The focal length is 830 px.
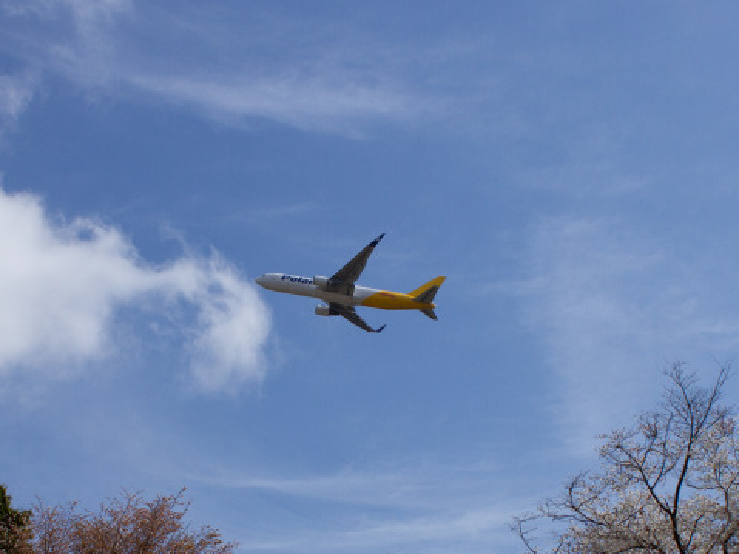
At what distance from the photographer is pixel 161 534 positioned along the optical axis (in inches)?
1219

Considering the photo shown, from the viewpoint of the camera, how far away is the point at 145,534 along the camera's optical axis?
30.6m

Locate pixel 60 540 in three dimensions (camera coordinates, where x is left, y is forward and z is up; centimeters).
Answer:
(1181, 3151, -1008)

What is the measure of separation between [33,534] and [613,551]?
73.8ft

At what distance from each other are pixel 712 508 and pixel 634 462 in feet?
8.50

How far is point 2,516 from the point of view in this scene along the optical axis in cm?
4699

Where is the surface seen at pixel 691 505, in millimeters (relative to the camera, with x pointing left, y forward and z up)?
(-10837, 28739, -7686)

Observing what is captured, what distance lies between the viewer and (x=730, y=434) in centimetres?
2821

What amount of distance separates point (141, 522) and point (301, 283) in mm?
23160

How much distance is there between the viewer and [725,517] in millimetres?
26119

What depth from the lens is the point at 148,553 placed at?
30366mm

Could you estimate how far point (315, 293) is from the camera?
51128 millimetres

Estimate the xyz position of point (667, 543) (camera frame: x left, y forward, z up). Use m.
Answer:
(-9.58, 27.51, -8.61)

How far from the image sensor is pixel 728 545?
87.3 feet

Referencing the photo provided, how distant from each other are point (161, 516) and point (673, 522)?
1792 cm

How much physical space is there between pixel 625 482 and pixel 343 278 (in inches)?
976

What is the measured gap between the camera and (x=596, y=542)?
91.2 feet
